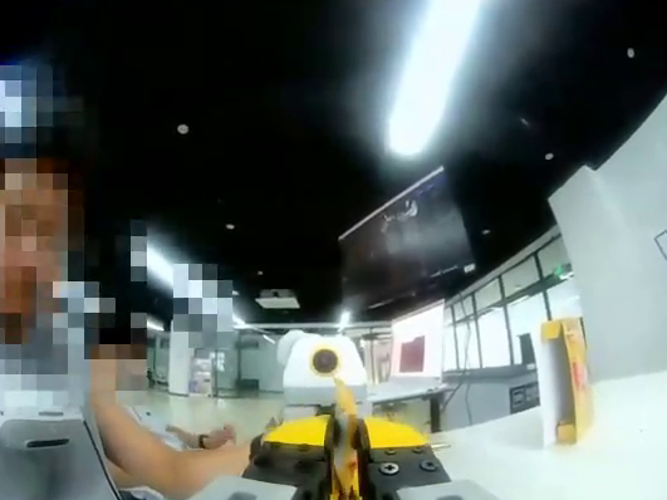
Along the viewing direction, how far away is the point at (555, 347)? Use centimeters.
33.0 centimeters from the camera.
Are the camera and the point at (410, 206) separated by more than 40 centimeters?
yep
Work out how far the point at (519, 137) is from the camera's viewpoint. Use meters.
1.911 meters, roughly.
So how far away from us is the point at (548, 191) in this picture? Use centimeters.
Somewhere near 239.2 centimeters.
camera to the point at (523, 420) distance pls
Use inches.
That's 17.5 inches.
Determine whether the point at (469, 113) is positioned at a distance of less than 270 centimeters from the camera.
yep
